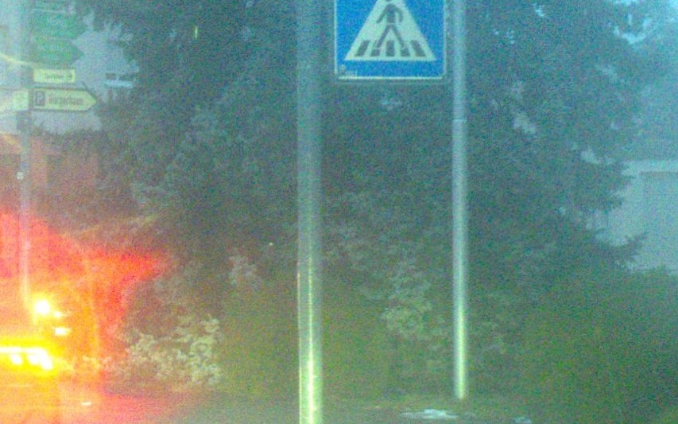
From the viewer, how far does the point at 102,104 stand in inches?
1112

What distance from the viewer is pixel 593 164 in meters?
28.0

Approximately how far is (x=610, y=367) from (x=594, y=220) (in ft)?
32.9

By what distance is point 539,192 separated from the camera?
2921 centimetres

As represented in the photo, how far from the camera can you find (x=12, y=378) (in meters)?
12.6

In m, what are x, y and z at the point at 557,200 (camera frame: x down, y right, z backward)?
(-0.12, 2.29, -28.69)

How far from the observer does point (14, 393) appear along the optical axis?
1257cm

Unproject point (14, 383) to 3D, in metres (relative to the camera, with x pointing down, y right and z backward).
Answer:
(0.79, -1.50, -12.55)

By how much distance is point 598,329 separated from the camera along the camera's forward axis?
858 inches

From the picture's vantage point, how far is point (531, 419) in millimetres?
23071

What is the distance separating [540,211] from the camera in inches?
1177

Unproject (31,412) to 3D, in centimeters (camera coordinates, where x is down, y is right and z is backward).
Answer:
(92, -142, -1254)

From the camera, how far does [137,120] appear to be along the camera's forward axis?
30.3 m
